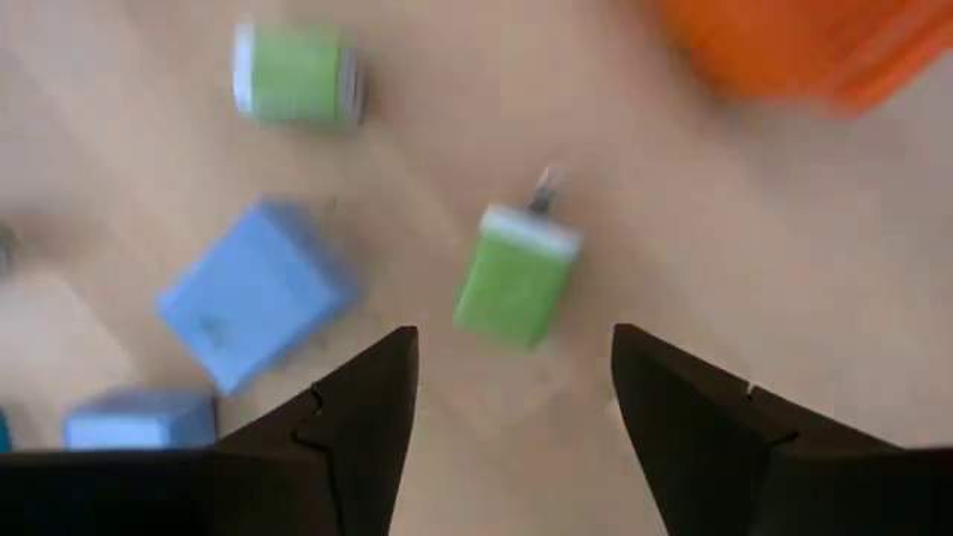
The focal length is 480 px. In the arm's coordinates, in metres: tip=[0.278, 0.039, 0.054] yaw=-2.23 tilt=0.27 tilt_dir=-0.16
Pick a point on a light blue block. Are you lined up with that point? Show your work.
Light blue block: at (253, 291)
Where the gripper would land: (526, 304)
Offset right in the image ≈ -0.089 m
Offset up in the image ≈ 0.004 m
Image right, in the arm's axes = (cos(yaw), sin(yaw)) = (cos(-2.23), sin(-2.23)) = (-0.612, -0.790)
Image up, in the arm's axes = (-sin(yaw), cos(yaw)) = (0.790, -0.612)
Move = offset right × image right + offset up × image up = -0.089 × (-0.612, -0.790) + 0.004 × (0.790, -0.612) = (0.058, 0.068) m
Target = tip + move = (0.278, 0.039) + (0.058, 0.068) = (0.336, 0.107) m
Length of the move = √(0.058² + 0.068²) = 0.089 m
Lined up (within 0.02 m)? 0.089 ≥ 0.02, so no
